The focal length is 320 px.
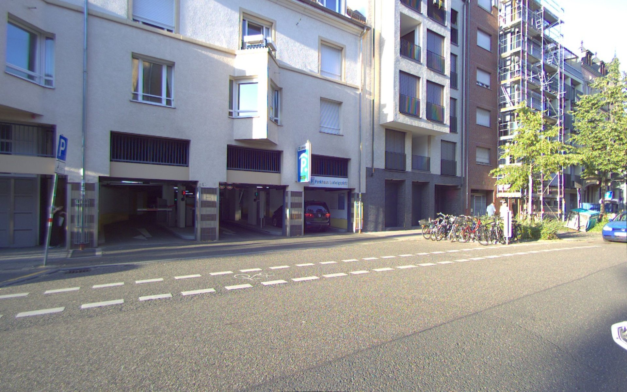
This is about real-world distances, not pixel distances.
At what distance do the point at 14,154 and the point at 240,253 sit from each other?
24.0 ft

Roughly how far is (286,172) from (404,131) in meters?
8.51

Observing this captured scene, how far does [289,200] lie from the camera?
48.2 ft

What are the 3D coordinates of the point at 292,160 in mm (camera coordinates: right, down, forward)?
(-1078, -1678, 14811)

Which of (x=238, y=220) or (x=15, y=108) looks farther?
(x=238, y=220)

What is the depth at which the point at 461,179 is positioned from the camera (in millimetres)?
22493

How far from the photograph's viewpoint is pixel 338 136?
1632cm

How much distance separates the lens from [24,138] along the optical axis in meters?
10.6

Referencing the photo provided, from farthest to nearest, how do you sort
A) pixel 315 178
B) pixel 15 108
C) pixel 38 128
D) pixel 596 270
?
pixel 315 178 → pixel 38 128 → pixel 15 108 → pixel 596 270

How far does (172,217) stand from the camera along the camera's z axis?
67.9ft

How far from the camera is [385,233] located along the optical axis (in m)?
15.9

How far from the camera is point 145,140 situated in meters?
12.9

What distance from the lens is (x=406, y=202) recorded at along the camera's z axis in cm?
1922

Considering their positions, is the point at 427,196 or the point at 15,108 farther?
the point at 427,196

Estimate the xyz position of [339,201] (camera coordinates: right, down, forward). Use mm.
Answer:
(1337, 150, 18255)

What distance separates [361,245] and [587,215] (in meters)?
18.5

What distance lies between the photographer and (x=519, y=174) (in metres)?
16.1

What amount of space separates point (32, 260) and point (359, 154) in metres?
13.6

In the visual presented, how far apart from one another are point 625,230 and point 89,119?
2112 cm

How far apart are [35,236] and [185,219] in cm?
681

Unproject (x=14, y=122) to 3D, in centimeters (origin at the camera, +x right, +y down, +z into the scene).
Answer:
(-981, -238, 1046)

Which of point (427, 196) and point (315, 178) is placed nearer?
point (315, 178)

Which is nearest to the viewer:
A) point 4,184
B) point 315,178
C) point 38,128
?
point 4,184
